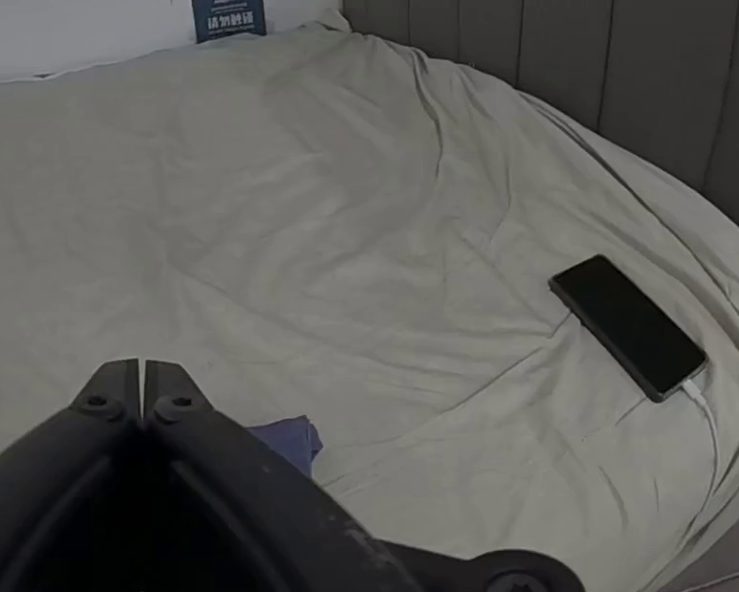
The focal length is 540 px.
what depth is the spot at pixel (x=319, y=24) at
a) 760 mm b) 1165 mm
b) 1165 mm
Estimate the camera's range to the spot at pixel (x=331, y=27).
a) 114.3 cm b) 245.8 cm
a) 114.3 cm
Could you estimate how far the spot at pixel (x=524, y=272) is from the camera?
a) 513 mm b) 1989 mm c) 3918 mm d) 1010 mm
a) 513 mm
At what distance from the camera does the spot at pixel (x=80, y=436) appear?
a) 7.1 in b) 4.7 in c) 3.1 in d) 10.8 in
c) 3.1 in
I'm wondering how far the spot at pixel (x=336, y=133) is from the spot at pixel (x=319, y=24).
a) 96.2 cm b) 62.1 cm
b) 62.1 cm
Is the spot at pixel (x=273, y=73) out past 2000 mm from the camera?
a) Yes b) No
b) No
